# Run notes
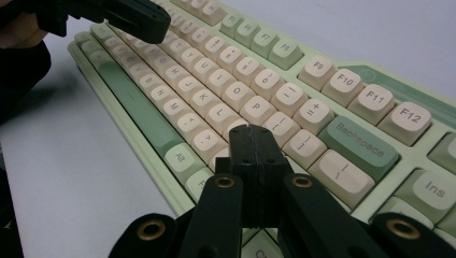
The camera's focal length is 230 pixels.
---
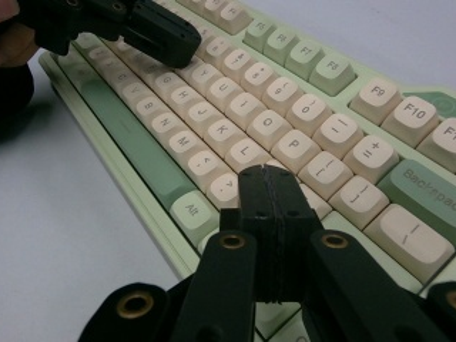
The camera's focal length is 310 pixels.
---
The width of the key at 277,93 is 1.8 cm.
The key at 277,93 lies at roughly 16.2 cm from the camera.
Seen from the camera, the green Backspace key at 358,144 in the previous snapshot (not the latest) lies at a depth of 11.8 cm.
